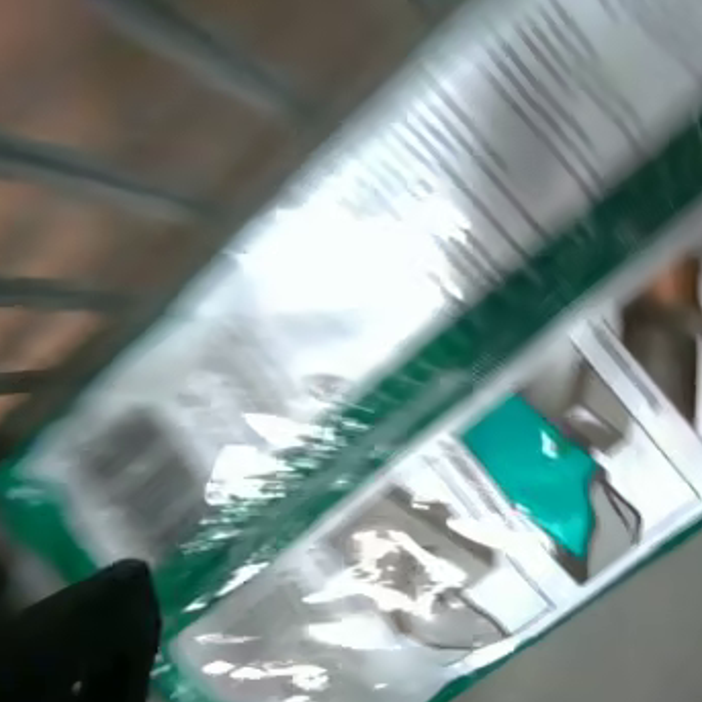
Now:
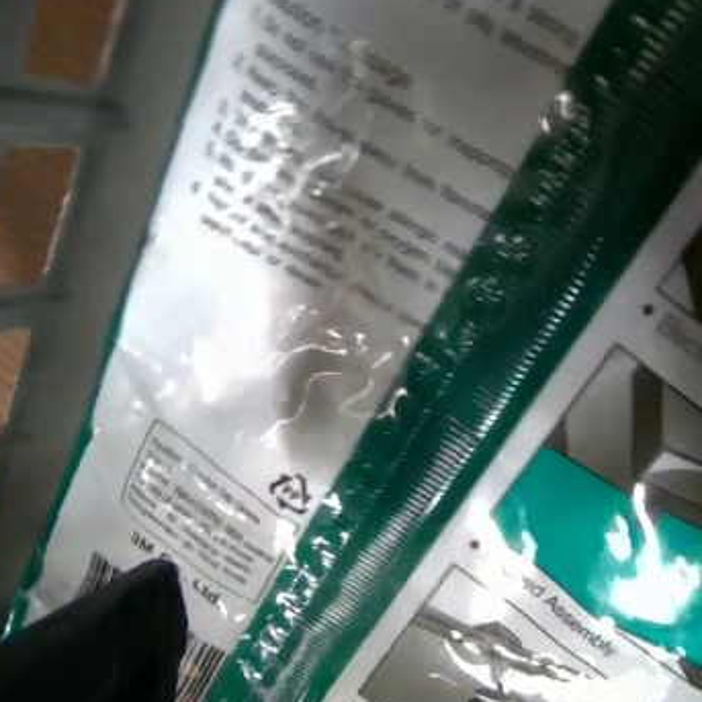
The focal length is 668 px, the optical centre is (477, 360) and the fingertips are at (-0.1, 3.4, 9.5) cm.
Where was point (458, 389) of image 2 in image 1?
[471, 349]
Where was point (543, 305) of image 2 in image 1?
[534, 310]
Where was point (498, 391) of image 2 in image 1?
[493, 354]
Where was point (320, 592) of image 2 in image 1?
[325, 461]
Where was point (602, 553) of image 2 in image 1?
[524, 465]
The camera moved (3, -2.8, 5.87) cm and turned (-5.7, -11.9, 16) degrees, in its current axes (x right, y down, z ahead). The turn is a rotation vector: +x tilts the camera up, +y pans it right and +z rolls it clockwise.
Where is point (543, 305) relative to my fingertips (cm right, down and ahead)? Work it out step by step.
Match in image 1: (534, 310)
Lens distortion: small
Without the rotation = (534, 310) rotated by (5.7, 11.9, -16) degrees = (652, 205)
Disparity in x = 652 − 543 = 109 px
Pixels from centre = 652 − 477 = 175 px
Depth = (focal length × move right − pixels from centre × move ahead) ÷ disparity = (668 × 3 − 175 × 5.87) ÷ 109 = (2004 − 1027.25) ÷ 109 = 976.75 ÷ 109 = 9.0 cm
Right of the camera = (x − centre x) × depth ÷ focal length = (543 − 477) × 9.0 ÷ 668 = 0.9 cm
Down from the camera = (y − centre y) × depth ÷ focal length = (305 − 360) × 9.0 ÷ 668 = -0.7 cm
Offset = (right, down, depth) − fingertips = (0.9, -0.7, 9.0) − (-0.1, 3.4, 9.5) = (1.0, -4.1, -0.5) cm
Between the fingers? no
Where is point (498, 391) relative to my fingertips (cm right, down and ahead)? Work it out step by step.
Match in image 1: (493, 354)
Lens distortion: small
Without the rotation = (493, 354) rotated by (5.7, 11.9, -16) degrees = (622, 263)
Disparity in y = 263 − 391 = -128 px
Pixels from centre = 263 − 360 = -97 px
Depth = (focal length × move down − pixels from centre × move ahead) ÷ disparity = (668 × (-2.8) − (-97) × 5.87) ÷ (-128) = (-1870.4 − (-569.39)) ÷ (-128) = -1301.01 ÷ (-128) = 10.2 cm
Right of the camera = (x − centre x) × depth ÷ focal length = (498 − 477) × 10.2 ÷ 668 = 0.3 cm
Down from the camera = (y − centre y) × depth ÷ focal length = (391 − 360) × 10.2 ÷ 668 = 0.5 cm
Offset = (right, down, depth) − fingertips = (0.3, 0.5, 10.2) − (-0.1, 3.4, 9.5) = (0.4, -2.9, 0.7) cm
Between the fingers? no
